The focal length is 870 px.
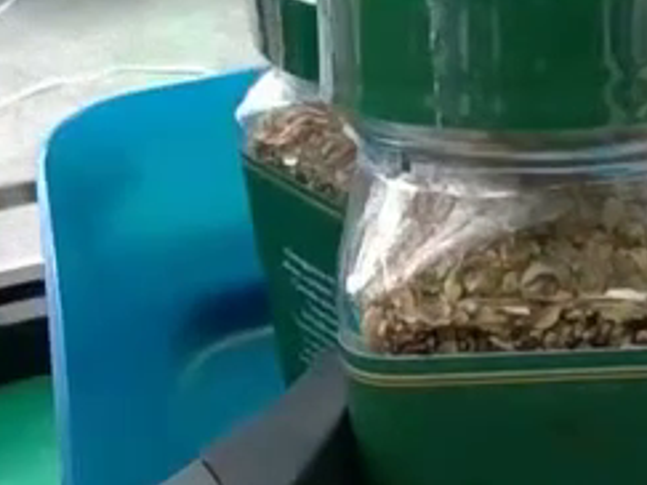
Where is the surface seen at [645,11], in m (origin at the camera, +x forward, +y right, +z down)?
(0.064, 0.025, -0.018)

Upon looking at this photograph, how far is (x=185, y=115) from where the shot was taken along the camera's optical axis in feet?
0.596

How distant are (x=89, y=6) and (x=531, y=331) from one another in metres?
2.544

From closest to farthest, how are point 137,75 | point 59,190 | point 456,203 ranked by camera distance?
1. point 456,203
2. point 59,190
3. point 137,75

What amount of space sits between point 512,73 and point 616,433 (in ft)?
0.111

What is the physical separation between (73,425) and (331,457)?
0.189 feet

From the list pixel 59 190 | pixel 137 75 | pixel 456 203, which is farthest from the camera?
pixel 137 75

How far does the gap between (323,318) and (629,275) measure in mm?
75

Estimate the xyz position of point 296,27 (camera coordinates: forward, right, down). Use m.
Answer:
(0.117, -0.003, -0.028)

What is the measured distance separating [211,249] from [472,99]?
0.131 m

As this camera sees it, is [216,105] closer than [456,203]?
No

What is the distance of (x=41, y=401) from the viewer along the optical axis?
19.8 cm

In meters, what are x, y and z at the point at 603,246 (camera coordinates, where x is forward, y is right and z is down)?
(0.073, 0.025, 0.000)

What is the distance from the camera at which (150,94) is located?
177 mm

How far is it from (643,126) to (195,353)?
0.143 metres

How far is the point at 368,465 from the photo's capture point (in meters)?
0.084

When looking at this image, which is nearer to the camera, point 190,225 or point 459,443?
point 459,443

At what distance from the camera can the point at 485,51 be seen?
6.7cm

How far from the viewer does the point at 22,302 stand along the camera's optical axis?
20.1 cm

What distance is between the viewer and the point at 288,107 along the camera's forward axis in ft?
0.422

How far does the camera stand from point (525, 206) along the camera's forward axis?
7.5 centimetres

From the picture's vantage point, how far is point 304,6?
113 mm
